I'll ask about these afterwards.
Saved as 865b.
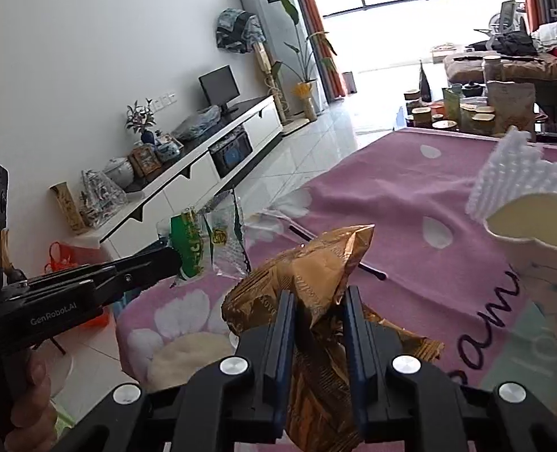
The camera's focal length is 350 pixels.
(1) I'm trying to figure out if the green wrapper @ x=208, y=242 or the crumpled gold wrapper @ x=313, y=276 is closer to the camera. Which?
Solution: The crumpled gold wrapper.
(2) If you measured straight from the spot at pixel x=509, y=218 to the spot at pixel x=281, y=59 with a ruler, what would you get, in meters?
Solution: Around 3.391 metres, point to point.
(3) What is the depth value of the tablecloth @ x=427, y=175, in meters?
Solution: 0.339 metres, roughly.
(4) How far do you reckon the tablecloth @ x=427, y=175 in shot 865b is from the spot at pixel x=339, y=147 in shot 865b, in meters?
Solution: Best guess: 2.246 metres.
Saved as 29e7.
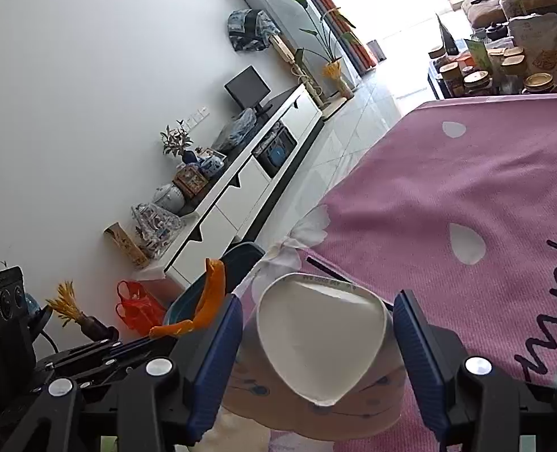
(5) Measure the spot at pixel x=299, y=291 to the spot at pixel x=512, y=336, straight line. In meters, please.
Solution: Around 0.121 metres, point to point.
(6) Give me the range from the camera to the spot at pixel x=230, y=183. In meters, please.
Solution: It's 2.032 metres away.
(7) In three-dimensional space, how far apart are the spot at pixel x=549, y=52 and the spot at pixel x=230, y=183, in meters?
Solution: Just about 1.728 metres.
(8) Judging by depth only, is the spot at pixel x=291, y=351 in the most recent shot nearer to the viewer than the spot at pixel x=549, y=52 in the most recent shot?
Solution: Yes.
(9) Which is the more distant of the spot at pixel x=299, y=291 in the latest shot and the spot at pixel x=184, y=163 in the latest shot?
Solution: The spot at pixel x=184, y=163 in the latest shot is more distant.
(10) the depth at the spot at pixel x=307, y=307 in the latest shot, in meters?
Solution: Roughly 0.116 metres from the viewpoint.
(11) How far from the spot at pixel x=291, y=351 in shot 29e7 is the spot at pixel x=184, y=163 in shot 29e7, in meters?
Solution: approx 2.178 metres
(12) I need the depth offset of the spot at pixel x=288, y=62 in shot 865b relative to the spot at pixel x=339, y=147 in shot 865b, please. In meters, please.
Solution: Around 0.657 metres, I think.
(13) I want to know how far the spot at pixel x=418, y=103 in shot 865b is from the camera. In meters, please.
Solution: It's about 1.255 metres away.
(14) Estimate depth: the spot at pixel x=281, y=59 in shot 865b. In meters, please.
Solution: 3.135 metres, roughly.
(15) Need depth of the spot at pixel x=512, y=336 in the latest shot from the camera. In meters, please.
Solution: The camera is 0.145 metres from the spot at pixel x=512, y=336 in the latest shot.
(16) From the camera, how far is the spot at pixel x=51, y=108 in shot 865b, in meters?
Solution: Somewhere near 1.551 metres.
